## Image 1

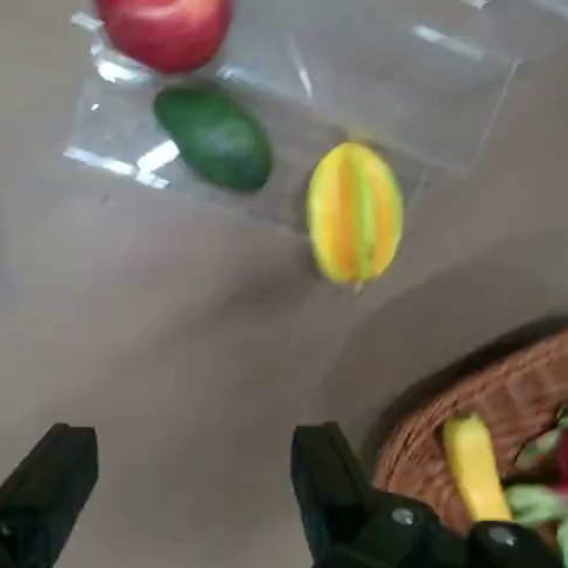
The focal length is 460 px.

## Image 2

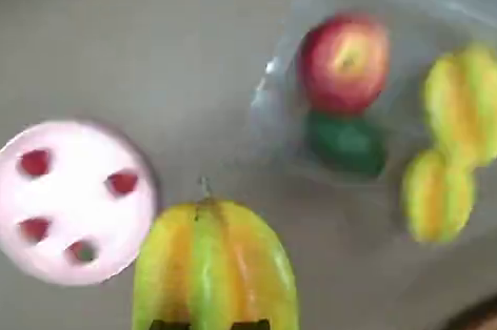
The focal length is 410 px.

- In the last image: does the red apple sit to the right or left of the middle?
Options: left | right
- right
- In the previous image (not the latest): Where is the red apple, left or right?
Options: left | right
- left
